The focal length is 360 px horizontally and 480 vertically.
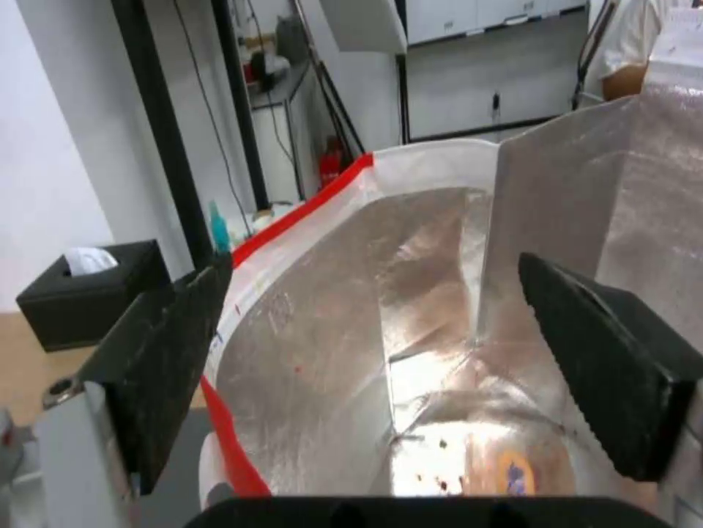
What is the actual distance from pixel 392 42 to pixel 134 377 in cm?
159.6

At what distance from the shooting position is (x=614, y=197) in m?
0.26

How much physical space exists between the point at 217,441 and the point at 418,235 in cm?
19.6

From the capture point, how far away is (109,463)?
0.06 metres

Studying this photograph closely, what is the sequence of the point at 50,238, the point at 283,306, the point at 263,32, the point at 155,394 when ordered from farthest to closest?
1. the point at 263,32
2. the point at 50,238
3. the point at 283,306
4. the point at 155,394

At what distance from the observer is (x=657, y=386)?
71mm

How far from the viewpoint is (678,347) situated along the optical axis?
0.07 metres

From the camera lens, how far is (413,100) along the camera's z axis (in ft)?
9.11

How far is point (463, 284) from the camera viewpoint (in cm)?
32.7

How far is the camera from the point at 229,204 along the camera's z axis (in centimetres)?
124.8

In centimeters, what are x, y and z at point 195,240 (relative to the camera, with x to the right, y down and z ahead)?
(-38.3, -4.2, 87.3)

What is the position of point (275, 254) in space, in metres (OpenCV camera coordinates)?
(-0.052, -0.005, 0.243)

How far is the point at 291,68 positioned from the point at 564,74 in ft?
6.77

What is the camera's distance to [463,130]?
2839 mm

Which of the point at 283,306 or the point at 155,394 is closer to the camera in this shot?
the point at 155,394

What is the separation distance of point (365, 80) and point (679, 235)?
2.71 m

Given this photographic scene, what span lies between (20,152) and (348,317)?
0.71m

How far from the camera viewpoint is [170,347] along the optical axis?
3.37 inches

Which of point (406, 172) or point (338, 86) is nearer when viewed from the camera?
point (406, 172)

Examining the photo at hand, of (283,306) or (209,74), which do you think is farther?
(209,74)

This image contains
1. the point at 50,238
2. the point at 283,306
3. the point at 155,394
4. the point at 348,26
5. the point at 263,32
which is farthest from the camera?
the point at 263,32

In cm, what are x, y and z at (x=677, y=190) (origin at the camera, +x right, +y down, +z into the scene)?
(20.3, -3.4, 22.1)

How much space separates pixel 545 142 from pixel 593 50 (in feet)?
5.95
